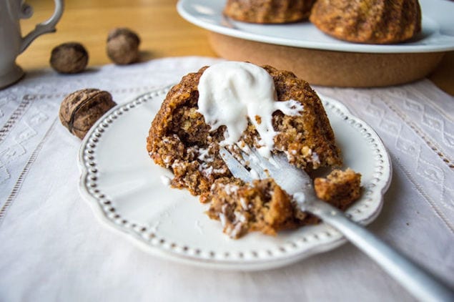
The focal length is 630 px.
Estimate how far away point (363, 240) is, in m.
0.285
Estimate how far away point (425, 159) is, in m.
0.394
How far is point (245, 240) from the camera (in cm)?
30.2
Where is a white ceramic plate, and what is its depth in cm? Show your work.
Pixel: (184, 215)
Edge pixels: (81, 184), (381, 204)
Apparent size = sqrt((381 - 81)**2 + (204 - 184)**2) = 301 px
True size ~ 15.7 cm
Depth = focal length * true size / apparent size = 630 * 15.7 / 301 = 32.9 cm
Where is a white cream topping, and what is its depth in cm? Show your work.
Pixel: (242, 101)
Edge pixels: (201, 76), (277, 132)
Apparent size = sqrt((277 - 201)**2 + (132 - 76)**2) = 94 px
True size ~ 5.3 cm
Depth = focal length * true size / apparent size = 630 * 5.3 / 94 = 35.5 cm
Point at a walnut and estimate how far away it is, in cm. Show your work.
Pixel: (84, 109)
Edge pixels: (63, 124), (109, 93)
Apparent size = sqrt((109 - 63)**2 + (124 - 93)**2) = 55 px
True size ~ 3.7 cm
Depth = focal length * true size / apparent size = 630 * 3.7 / 55 = 42.4 cm
